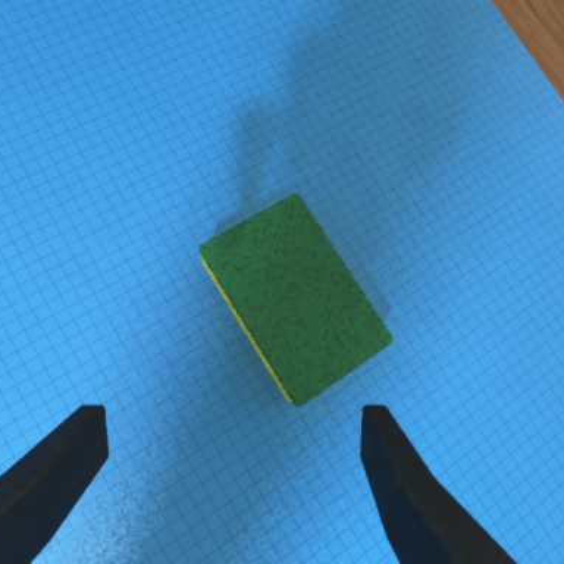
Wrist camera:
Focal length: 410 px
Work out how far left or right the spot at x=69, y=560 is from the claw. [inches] 4.1 inches left, approximately.
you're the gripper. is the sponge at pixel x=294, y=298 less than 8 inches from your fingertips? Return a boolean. True
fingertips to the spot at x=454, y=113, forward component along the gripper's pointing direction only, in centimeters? The spot at x=454, y=113: 23.2 centimeters.
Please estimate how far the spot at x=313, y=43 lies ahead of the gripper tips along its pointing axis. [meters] The spot at x=313, y=43 is 0.236 meters ahead.
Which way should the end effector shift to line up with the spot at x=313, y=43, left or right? Right for the spot at x=313, y=43.
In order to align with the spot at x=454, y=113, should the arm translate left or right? The answer is right.
